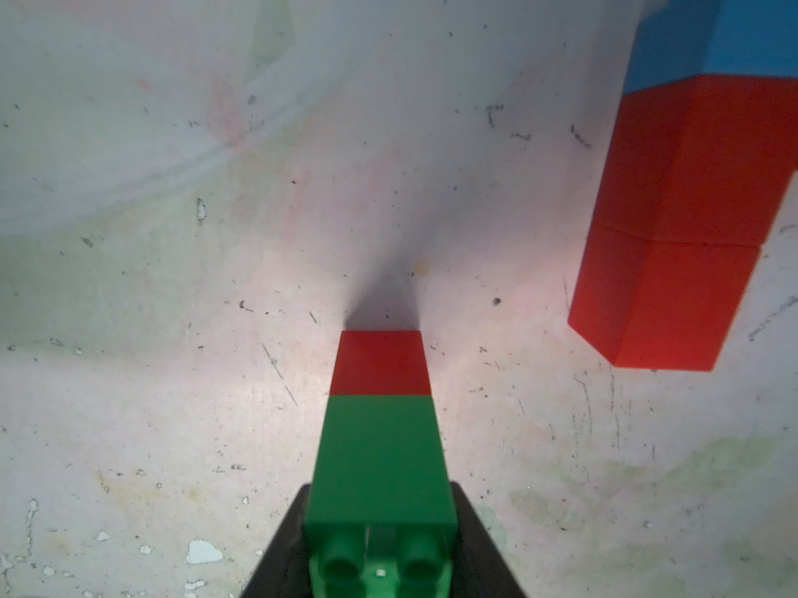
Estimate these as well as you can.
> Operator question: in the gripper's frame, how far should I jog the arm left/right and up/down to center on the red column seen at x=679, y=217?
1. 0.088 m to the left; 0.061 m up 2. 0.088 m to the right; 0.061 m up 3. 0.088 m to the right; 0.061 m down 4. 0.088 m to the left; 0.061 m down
2
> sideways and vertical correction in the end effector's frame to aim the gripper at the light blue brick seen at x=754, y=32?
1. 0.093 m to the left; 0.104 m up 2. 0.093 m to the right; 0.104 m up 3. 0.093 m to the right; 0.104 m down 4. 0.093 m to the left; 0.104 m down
2
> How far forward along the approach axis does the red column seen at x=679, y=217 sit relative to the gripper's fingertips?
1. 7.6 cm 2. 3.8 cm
2
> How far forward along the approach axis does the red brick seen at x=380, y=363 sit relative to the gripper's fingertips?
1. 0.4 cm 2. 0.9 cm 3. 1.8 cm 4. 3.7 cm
4
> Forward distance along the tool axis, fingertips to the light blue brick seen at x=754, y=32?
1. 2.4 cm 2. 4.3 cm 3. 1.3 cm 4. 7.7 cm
2
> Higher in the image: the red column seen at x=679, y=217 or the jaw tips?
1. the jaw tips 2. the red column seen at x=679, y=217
2
